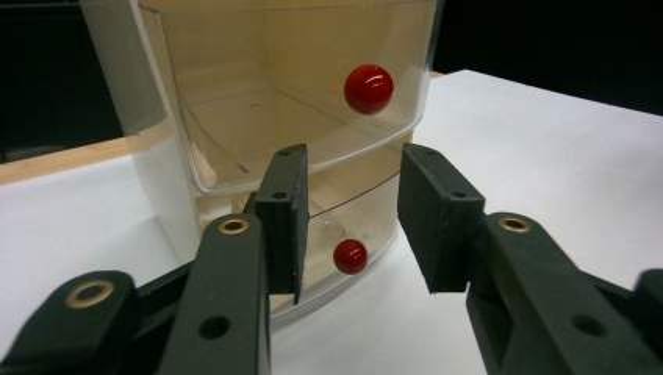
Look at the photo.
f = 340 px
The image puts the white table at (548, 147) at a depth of 397 mm.
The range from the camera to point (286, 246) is 84 mm.
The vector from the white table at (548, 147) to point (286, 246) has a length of 415 mm.
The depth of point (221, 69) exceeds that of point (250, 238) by 30 mm.
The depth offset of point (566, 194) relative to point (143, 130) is 151 mm.
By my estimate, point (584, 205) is 301 mm from the camera.
